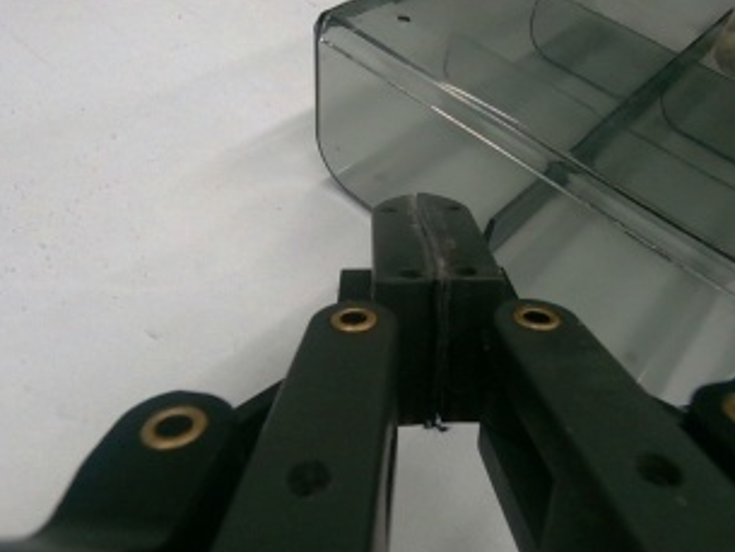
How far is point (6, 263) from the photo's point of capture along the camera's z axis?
134 mm

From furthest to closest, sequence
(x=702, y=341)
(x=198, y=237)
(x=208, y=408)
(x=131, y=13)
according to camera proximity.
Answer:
1. (x=131, y=13)
2. (x=198, y=237)
3. (x=702, y=341)
4. (x=208, y=408)

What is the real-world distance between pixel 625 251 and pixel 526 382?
5.3 centimetres

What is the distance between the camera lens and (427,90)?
0.379ft

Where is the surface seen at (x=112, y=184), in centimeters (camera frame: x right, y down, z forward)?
(-7.3, -2.6, 15.3)

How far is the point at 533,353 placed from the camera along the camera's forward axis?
2.67 inches

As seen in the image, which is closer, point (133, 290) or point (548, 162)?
point (548, 162)

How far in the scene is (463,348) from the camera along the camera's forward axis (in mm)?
84

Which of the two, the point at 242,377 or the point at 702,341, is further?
the point at 242,377

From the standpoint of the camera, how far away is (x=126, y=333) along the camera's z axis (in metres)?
0.12

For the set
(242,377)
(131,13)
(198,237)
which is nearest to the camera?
(242,377)

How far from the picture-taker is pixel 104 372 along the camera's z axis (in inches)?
4.69

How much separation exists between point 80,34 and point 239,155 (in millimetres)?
88

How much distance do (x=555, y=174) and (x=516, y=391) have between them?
0.05 metres

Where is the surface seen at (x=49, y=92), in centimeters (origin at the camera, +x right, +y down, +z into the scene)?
(-10.4, -6.0, 17.4)

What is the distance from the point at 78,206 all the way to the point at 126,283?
0.03 metres

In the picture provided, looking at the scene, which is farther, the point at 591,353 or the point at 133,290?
the point at 133,290

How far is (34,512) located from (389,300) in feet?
0.26

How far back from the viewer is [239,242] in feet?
0.48

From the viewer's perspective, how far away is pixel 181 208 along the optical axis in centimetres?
15.0

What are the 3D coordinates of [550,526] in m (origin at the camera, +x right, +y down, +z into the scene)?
(0.021, 0.029, 0.060)

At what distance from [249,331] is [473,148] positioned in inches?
2.69

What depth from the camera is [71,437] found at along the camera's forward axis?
0.11 meters
